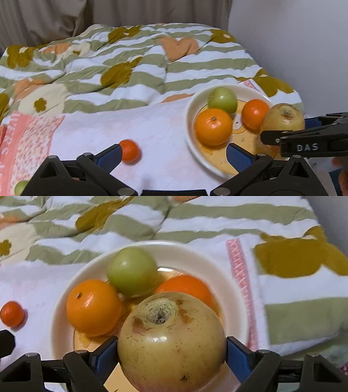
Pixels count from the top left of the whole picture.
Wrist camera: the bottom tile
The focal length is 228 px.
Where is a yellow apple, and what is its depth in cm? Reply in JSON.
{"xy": [172, 339], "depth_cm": 10.7}
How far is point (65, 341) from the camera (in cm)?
22.0
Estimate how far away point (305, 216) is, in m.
0.578
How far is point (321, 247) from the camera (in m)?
0.389
